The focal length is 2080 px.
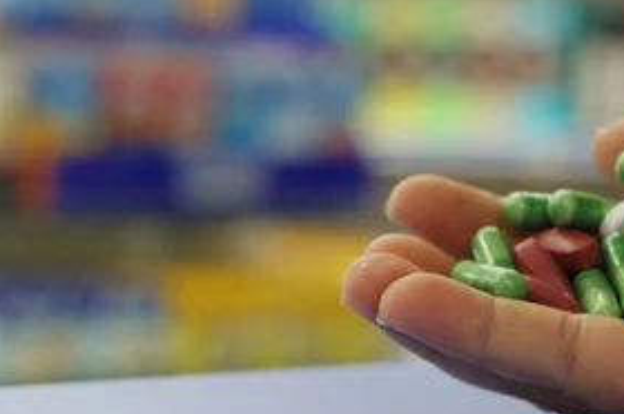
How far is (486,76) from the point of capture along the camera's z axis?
434cm

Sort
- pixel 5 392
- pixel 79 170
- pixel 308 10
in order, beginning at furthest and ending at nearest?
pixel 308 10, pixel 79 170, pixel 5 392

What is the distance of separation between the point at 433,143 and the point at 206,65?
1.29 m

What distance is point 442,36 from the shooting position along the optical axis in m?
4.40

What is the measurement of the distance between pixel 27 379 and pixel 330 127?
69 cm

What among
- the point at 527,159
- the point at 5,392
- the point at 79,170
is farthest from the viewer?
the point at 527,159

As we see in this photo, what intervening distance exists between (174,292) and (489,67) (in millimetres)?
1473

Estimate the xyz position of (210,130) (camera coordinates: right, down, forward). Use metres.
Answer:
(-0.15, -0.12, 3.14)

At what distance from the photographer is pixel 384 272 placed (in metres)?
0.93

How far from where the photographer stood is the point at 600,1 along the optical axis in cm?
471

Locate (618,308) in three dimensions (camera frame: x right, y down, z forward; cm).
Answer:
(14, 5, 95)

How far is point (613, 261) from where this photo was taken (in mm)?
975

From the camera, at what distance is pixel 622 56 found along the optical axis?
4.15 m

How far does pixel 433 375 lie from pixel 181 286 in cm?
183

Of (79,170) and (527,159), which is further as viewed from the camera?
(527,159)

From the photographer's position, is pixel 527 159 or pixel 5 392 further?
pixel 527 159

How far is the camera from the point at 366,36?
4.49m

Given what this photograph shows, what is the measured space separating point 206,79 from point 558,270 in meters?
2.17

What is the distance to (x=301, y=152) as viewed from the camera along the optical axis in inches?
129

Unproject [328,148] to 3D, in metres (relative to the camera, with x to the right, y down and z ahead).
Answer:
(0.03, -0.09, 3.33)

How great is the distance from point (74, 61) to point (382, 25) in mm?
1577

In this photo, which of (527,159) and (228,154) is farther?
(527,159)

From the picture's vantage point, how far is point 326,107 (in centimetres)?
331
